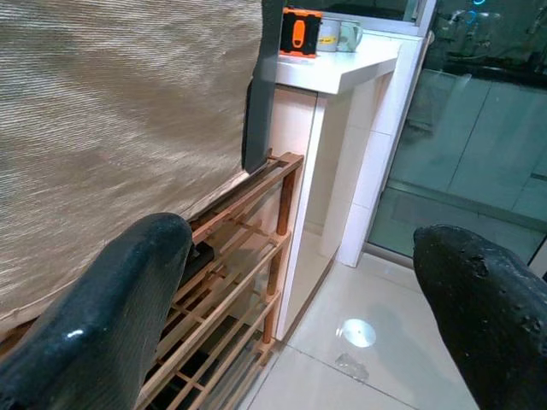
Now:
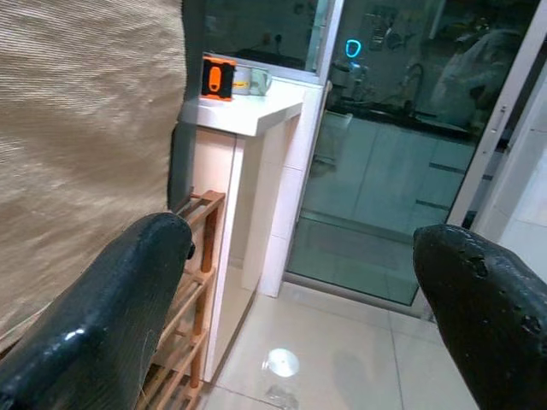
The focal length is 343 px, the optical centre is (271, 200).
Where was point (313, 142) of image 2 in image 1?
[407, 104]
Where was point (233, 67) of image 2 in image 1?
[319, 19]
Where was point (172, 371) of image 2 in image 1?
[245, 325]
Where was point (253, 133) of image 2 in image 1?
[335, 91]
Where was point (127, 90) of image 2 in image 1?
[199, 40]
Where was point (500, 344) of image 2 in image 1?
on the gripper
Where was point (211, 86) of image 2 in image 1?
[294, 42]
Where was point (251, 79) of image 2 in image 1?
[340, 34]
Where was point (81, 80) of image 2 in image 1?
[151, 30]
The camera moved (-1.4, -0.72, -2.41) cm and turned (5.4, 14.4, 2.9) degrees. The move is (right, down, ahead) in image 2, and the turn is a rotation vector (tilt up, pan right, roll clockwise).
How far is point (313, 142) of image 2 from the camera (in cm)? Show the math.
In image 1: (407, 104)
Lens distortion: small
With the camera's turn undone = (407, 104) rotated by (-5.4, -14.4, -2.9) degrees = (309, 139)
Disparity in x = 309 - 313 = -4 px, too small to triangulate
Depth by eye ~ 114.1 cm
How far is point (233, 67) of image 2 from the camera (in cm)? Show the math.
In image 1: (319, 19)
Lens distortion: small
With the camera's turn undone = (319, 19) rotated by (-5.4, -14.4, -2.9) degrees = (224, 59)
Disparity in x = 224 - 233 = -9 px, too small to triangulate
Depth by eye ~ 74.7 cm
